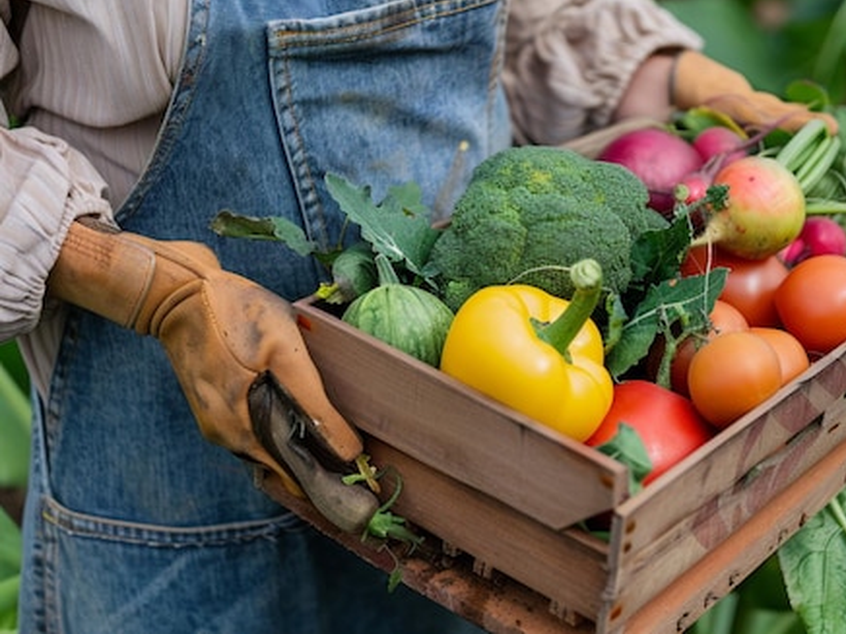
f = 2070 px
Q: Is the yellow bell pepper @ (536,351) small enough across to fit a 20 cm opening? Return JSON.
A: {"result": true}
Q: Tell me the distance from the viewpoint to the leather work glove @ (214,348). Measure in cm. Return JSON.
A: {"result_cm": 113.6}
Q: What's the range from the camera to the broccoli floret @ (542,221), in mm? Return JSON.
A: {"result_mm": 1171}
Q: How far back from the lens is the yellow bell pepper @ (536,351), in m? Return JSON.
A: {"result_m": 1.075}
